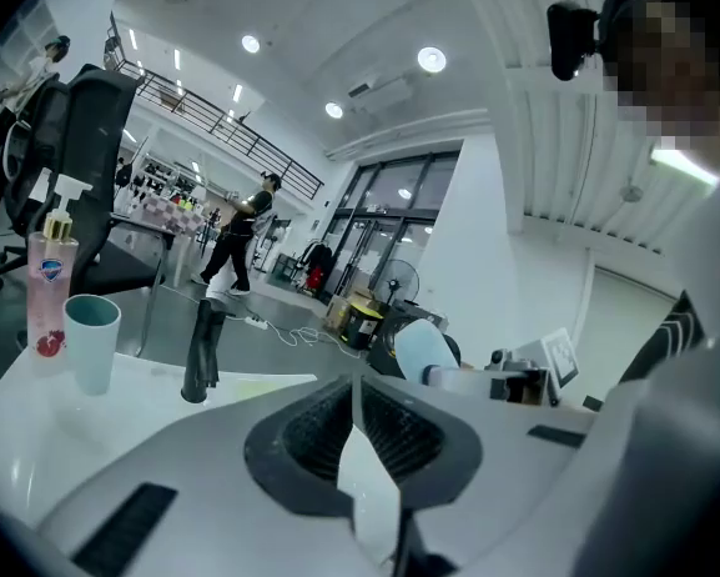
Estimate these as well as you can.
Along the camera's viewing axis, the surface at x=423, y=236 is 3.585 m out.
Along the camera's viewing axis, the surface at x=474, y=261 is 2.493 m out.
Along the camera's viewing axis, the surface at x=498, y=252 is 2.297 m out.
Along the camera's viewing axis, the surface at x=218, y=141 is 3.593 m out.
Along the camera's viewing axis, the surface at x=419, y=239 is 3.625 m out.
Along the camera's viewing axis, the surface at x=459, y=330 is 2.401 m out.
